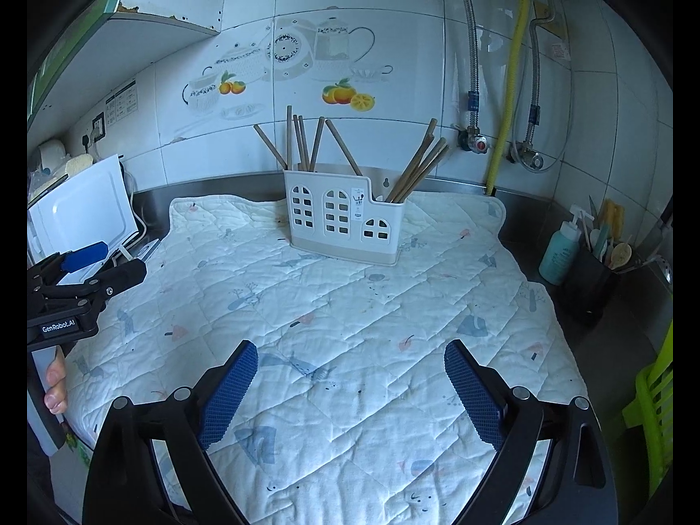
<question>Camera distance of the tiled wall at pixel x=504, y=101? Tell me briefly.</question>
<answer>Maybe 33.7 cm.</answer>
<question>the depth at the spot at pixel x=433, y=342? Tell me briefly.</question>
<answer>The camera is 27.2 cm from the spot at pixel x=433, y=342.</answer>
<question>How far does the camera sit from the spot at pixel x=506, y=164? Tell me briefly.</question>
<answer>It's roughly 41.7 cm from the lens.</answer>
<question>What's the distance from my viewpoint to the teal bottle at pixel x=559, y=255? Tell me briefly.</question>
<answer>It's about 34.2 cm away.</answer>
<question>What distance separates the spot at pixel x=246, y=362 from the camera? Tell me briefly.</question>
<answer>Its depth is about 9.9 cm.</answer>
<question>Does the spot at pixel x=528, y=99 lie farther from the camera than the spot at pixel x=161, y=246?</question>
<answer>Nope.</answer>
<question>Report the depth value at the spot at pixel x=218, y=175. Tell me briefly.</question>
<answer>It's roughly 48.6 cm from the lens.</answer>
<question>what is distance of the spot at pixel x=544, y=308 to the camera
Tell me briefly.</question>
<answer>Its depth is about 29.4 cm.</answer>
